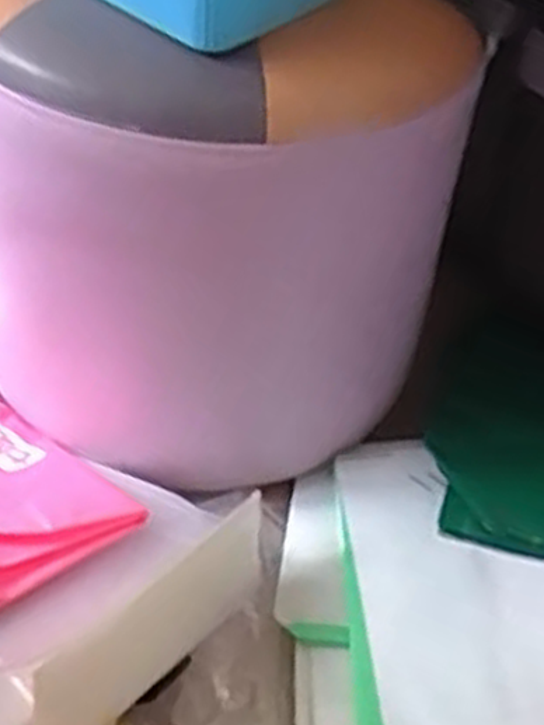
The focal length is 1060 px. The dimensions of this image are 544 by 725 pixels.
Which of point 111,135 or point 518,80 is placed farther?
point 518,80

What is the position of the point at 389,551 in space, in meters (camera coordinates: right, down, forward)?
(0.081, 0.130, 0.742)

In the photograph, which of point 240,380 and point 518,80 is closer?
point 240,380

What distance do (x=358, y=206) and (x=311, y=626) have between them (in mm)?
277

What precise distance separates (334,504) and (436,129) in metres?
0.289

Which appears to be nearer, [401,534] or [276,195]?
[276,195]

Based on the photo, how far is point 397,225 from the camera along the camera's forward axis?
666 mm

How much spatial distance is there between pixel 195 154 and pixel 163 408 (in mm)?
195

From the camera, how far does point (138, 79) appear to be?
60.9cm

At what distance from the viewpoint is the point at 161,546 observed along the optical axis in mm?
728

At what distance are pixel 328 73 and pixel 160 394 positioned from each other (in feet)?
0.795

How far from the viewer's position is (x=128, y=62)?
61.4cm

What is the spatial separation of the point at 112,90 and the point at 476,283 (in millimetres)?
439

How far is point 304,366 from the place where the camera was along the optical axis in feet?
2.313

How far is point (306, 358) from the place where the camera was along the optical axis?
27.62 inches

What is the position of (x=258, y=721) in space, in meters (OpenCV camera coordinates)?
(-0.008, 0.219, 0.663)

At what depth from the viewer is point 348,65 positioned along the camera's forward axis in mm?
604

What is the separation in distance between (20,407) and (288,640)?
269mm

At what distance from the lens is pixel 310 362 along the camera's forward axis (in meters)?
0.706

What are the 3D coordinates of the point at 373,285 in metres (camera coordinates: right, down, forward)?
(0.066, -0.051, 0.689)

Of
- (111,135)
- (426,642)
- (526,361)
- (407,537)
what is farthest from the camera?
(526,361)

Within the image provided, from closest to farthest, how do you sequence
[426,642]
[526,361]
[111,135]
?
[111,135]
[426,642]
[526,361]

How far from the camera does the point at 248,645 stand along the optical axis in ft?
2.336
